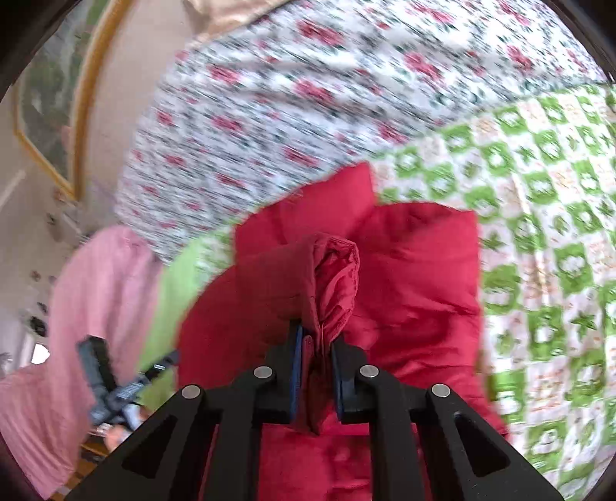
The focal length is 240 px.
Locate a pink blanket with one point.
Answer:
(96, 308)

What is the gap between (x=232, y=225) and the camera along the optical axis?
48.2 cm

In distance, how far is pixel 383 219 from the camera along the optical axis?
26.3cm

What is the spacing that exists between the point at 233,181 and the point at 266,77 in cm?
21.0

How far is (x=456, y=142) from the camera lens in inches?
8.91

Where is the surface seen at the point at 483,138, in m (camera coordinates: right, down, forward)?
(0.205, -0.151, 0.199)

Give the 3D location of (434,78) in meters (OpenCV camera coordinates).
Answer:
(0.152, -0.229, 0.197)

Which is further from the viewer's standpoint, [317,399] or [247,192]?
[247,192]

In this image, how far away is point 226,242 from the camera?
493 millimetres

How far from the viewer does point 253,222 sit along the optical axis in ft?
1.252

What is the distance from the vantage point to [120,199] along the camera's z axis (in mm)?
518

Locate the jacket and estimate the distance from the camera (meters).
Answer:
(416, 285), 0.167 meters

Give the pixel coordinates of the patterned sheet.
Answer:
(547, 231)

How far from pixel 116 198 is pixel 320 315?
2.578 ft

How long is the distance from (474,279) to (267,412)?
17.0 centimetres

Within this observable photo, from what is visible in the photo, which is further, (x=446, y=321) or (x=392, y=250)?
(x=392, y=250)

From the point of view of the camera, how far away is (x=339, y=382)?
0.255 feet

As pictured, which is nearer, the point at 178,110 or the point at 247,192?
the point at 178,110

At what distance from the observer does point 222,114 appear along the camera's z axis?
0.958 ft

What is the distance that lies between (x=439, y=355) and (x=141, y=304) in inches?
34.79
